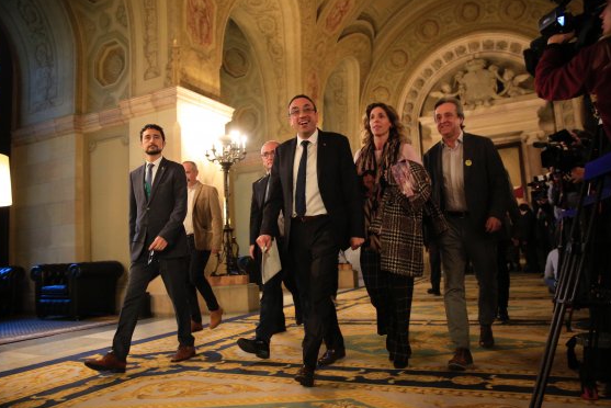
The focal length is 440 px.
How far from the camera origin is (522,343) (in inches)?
129

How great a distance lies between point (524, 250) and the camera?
11209 millimetres

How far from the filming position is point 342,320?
194 inches

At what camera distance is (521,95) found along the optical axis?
13.2 m

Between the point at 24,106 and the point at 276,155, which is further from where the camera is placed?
the point at 24,106

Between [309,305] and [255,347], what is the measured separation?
728mm

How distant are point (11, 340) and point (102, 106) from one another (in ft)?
14.0

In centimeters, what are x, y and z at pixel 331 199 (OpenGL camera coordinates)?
(16, 3, -271)

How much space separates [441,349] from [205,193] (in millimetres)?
3122

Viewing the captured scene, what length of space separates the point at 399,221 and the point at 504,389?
3.51ft

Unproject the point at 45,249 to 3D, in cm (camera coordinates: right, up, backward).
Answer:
(-459, -80, -792)

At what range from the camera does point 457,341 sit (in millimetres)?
2718

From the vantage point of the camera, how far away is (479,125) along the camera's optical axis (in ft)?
45.0

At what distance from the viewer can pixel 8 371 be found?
3.35 metres

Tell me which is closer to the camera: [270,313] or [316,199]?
[316,199]

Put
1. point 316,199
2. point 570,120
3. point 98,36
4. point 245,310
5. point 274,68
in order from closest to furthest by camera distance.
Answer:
1. point 316,199
2. point 245,310
3. point 98,36
4. point 274,68
5. point 570,120

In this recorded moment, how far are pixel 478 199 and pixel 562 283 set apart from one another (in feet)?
5.37

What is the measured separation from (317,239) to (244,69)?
914cm

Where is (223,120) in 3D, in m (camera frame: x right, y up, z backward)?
(-1.35, 1.37, -7.29)

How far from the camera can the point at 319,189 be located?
2.72m

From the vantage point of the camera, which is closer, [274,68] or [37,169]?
[37,169]

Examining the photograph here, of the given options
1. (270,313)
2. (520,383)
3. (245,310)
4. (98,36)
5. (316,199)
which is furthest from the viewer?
(98,36)

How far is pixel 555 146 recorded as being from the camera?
102 inches
